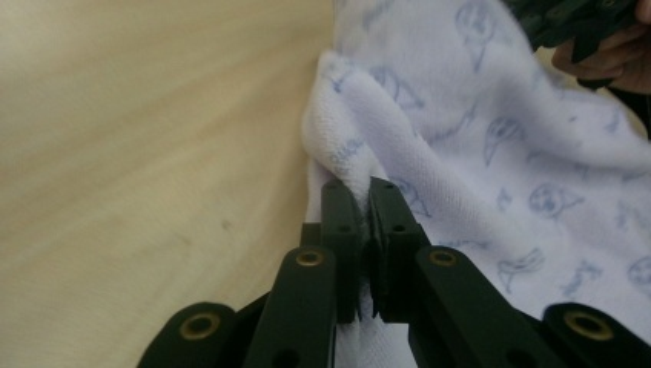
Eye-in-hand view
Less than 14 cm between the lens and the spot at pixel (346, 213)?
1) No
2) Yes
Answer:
2)
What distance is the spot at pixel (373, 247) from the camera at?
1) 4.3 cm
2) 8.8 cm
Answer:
2)
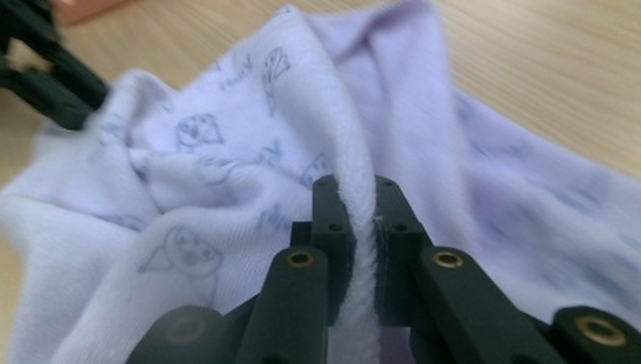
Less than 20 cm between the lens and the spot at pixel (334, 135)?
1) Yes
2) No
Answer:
1)
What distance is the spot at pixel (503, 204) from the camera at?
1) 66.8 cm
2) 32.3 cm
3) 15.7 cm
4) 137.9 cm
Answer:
3)
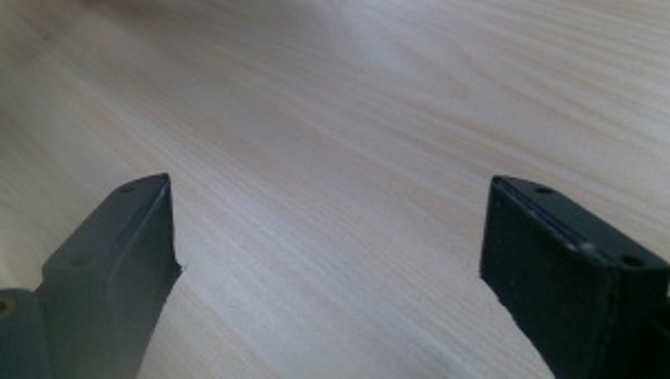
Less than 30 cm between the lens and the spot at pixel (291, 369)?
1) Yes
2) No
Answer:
1)
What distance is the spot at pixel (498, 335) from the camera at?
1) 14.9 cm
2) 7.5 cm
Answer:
1)
